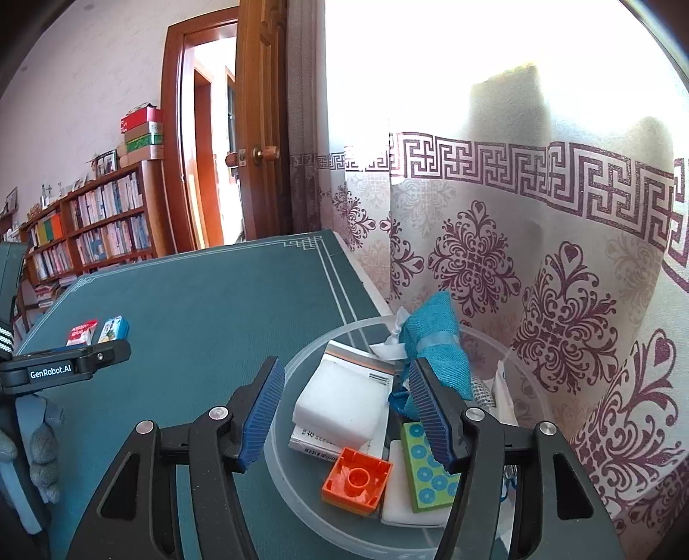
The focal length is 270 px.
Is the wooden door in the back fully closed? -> No, the wooden door is open.
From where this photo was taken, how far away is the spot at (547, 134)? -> about 0.129 m
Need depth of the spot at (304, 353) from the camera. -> about 0.230 m
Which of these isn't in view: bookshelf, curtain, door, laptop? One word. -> Laptop
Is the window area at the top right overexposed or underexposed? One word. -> Overexposed
